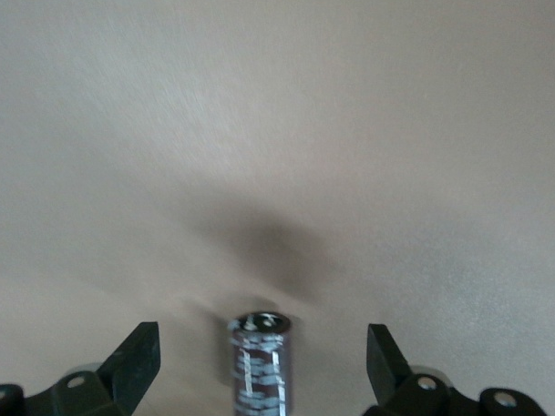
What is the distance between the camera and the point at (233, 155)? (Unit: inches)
Approximately 7.0 in.

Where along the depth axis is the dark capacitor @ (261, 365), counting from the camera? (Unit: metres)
Close to 0.160 m.

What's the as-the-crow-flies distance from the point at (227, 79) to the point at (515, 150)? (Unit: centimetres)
15.1 cm or so.

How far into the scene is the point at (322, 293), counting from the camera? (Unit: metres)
Estimated at 0.185 m.

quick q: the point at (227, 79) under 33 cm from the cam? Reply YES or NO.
YES

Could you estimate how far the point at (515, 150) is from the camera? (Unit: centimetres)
Looks like 17.8 cm.

